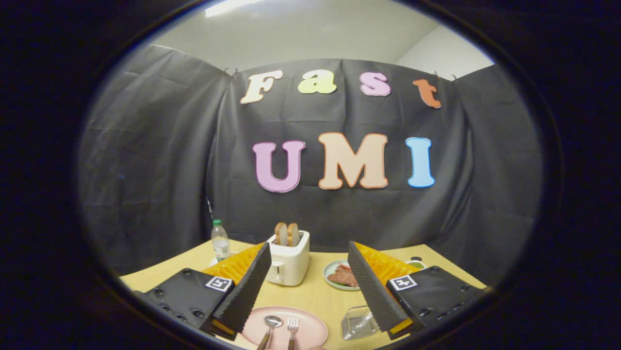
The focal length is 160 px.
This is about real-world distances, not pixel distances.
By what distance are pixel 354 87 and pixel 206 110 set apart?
0.941m

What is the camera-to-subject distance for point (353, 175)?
740mm

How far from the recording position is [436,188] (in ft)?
2.157

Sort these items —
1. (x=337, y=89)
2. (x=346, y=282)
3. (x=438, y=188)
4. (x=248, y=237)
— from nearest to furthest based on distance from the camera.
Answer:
(x=346, y=282) < (x=438, y=188) < (x=337, y=89) < (x=248, y=237)

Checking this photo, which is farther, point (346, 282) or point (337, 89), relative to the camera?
point (337, 89)

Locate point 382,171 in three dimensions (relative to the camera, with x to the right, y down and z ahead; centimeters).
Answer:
(32.7, -5.2, 71.6)

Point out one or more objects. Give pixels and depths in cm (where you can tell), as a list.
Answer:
- bottle (220, 241): 44.1 cm
- table (310, 296): 35.6 cm
- wire cutlery holder (358, 321)
- spoon (271, 323)
- pink plate (310, 332)
- toaster (290, 262): 39.6 cm

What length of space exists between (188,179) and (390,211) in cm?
113.9

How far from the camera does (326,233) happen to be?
768mm

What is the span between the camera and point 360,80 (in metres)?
0.716

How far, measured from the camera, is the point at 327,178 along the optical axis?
0.760 meters

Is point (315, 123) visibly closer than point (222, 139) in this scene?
Yes

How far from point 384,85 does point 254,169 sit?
0.938 metres

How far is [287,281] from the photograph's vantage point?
395 mm

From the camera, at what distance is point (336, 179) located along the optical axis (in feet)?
2.471

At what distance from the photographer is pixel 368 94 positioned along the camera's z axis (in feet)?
2.346

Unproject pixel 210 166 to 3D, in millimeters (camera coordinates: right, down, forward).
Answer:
(-649, -107, 845)

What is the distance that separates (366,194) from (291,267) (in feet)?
1.669
